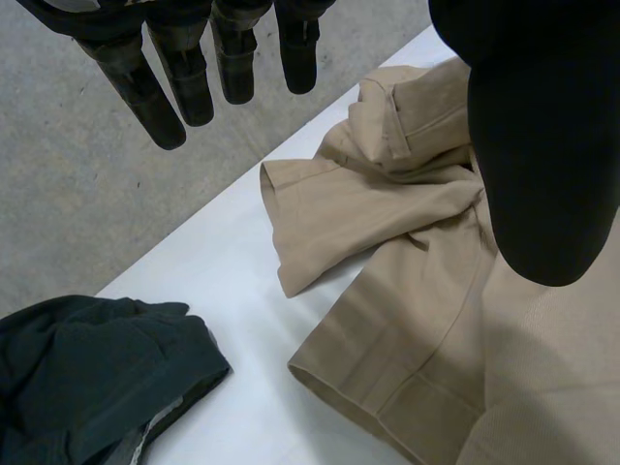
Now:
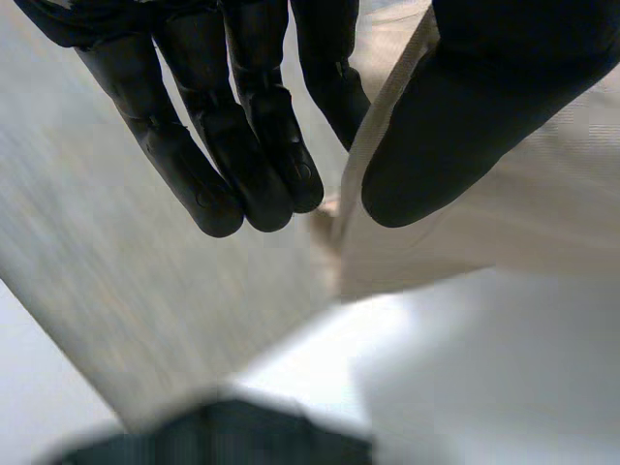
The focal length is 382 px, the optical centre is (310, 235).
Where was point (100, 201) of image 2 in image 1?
out of view
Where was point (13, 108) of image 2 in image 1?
out of view
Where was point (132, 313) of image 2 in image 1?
out of view
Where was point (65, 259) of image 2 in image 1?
out of view
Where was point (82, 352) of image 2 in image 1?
out of view
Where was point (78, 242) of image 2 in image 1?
out of view
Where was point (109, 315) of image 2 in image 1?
out of view
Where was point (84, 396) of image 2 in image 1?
out of view
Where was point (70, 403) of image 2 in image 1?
out of view
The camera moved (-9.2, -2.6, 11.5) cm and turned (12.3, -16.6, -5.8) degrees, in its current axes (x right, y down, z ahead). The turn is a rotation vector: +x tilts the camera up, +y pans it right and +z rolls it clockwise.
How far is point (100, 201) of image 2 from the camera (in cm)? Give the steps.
In image 1: out of view, so can't triangulate
Depth by eye ≈ 54.1 cm
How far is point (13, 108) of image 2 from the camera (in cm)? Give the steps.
In image 1: out of view, so can't triangulate
Depth by eye ≈ 51.3 cm
